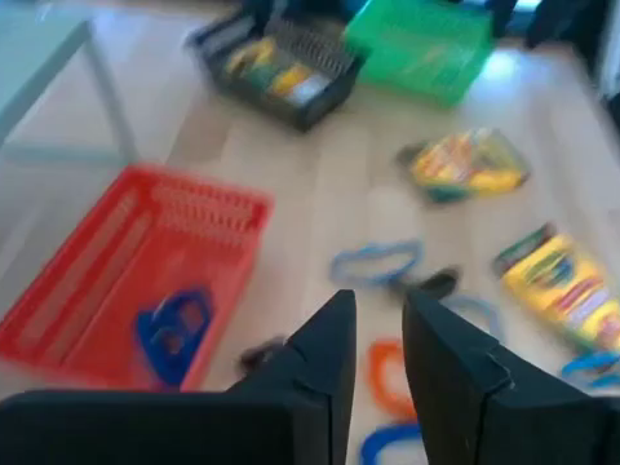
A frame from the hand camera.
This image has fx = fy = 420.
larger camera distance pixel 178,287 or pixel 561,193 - pixel 561,193
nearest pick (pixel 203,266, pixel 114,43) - pixel 203,266
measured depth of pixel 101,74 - 316 mm
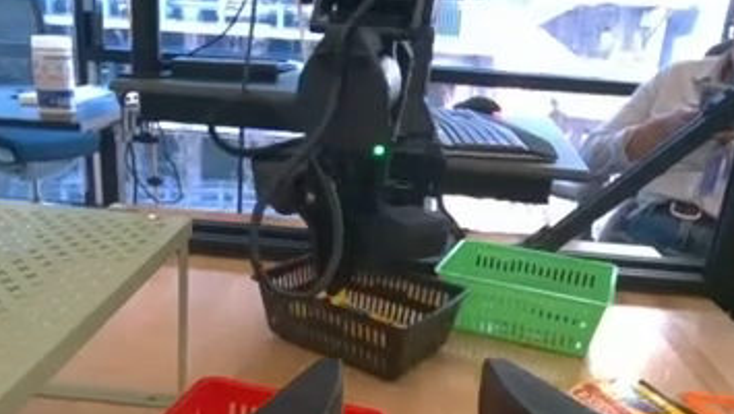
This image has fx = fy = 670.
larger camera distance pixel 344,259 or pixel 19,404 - pixel 344,259
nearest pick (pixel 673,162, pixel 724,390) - pixel 724,390
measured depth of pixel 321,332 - 537 mm
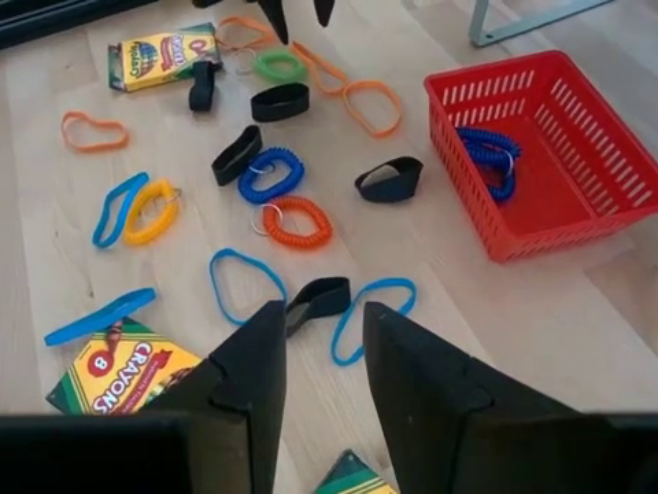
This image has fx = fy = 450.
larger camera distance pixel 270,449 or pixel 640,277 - pixel 640,277
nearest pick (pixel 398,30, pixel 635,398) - pixel 635,398
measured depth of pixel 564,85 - 358 mm
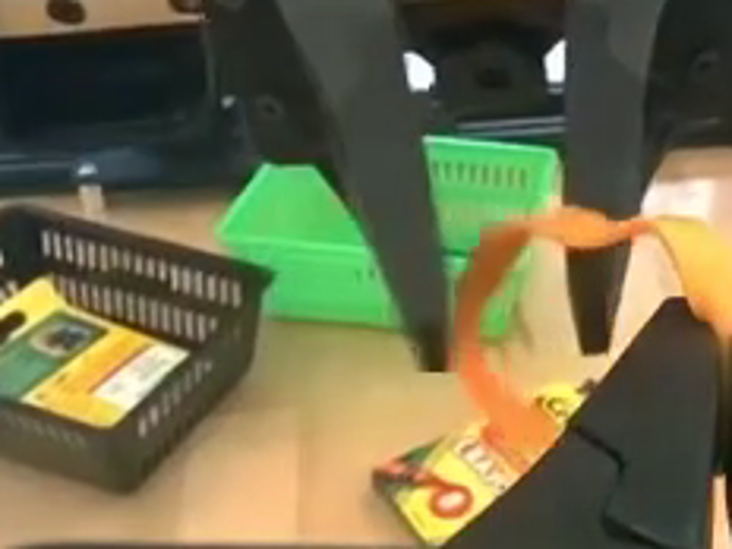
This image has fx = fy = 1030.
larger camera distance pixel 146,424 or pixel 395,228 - pixel 146,424
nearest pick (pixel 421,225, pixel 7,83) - pixel 421,225
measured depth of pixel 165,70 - 205 mm
